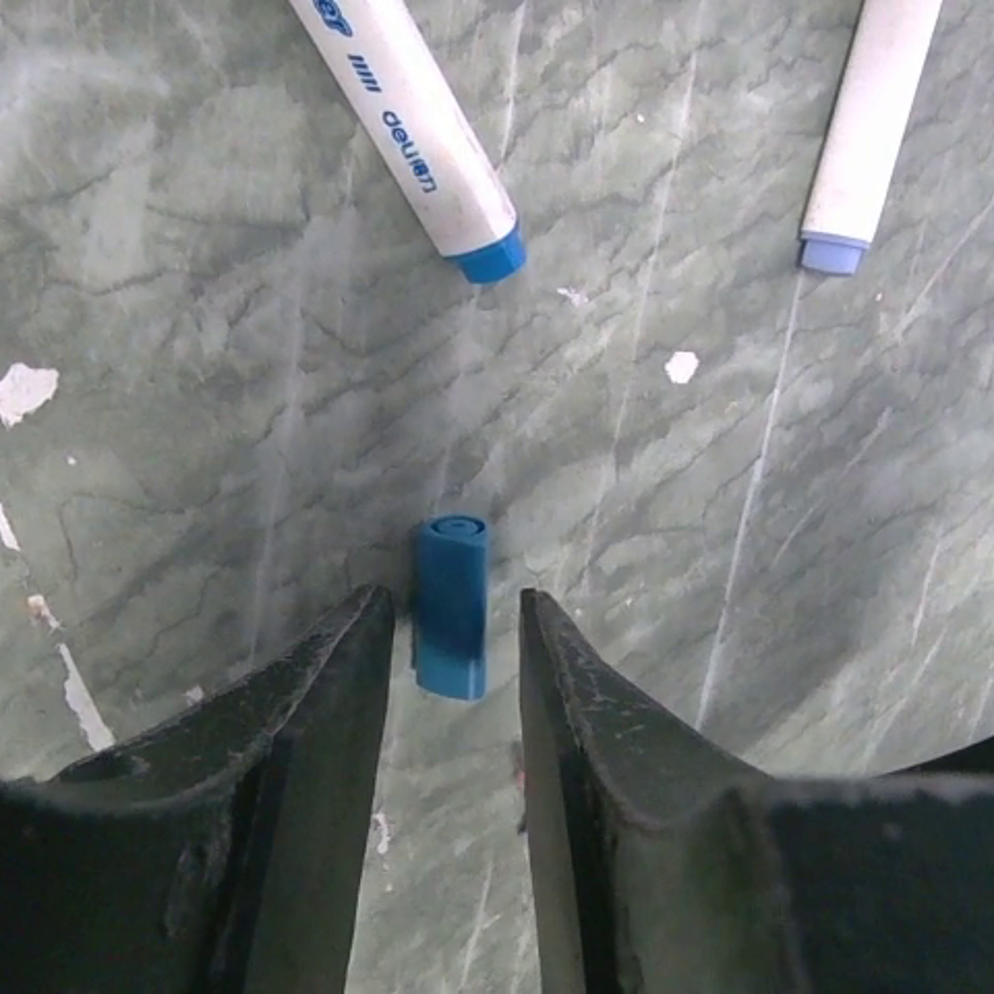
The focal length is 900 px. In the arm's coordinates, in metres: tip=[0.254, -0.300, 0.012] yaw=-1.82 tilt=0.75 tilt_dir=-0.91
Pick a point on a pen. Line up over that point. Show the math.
Pen: pixel (431, 129)
Going straight down, the gripper lands at: (445, 603)
Offset right in the image ≈ -0.005 m
Offset up in the image ≈ 0.074 m
Image right, in the arm's axes = (cos(yaw), sin(yaw)) = (cos(-1.82), sin(-1.82)) = (-0.247, -0.969)
Image up, in the arm's axes = (-sin(yaw), cos(yaw)) = (0.969, -0.247)
Move = offset right * image right + offset up * image up = -0.005 * (-0.247, -0.969) + 0.074 * (0.969, -0.247) = (0.073, -0.013) m
Goal = tip + move = (0.254, -0.300) + (0.073, -0.013) = (0.327, -0.313) m
Length of the move = sqrt(0.073^2 + (-0.013)^2) = 0.074 m
Lined up to begin with (within 0.02 m)? 0.074 >= 0.02, so no
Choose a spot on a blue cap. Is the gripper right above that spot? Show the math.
Blue cap: pixel (454, 537)
Going straight down, the gripper lands at: (445, 603)
Offset right in the image ≈ 0.002 m
Offset up in the image ≈ 0.012 m
Image right, in the arm's axes = (cos(yaw), sin(yaw)) = (cos(-1.82), sin(-1.82)) = (-0.247, -0.969)
Image up, in the arm's axes = (-sin(yaw), cos(yaw)) = (0.969, -0.247)
Move = offset right * image right + offset up * image up = 0.002 * (-0.247, -0.969) + 0.012 * (0.969, -0.247) = (0.011, -0.005) m
Goal = tip + move = (0.254, -0.300) + (0.011, -0.005) = (0.265, -0.305) m
Length of the move = sqrt(0.011^2 + (-0.005)^2) = 0.012 m
Lined up (within 0.02 m)? 0.012 < 0.02, so yes
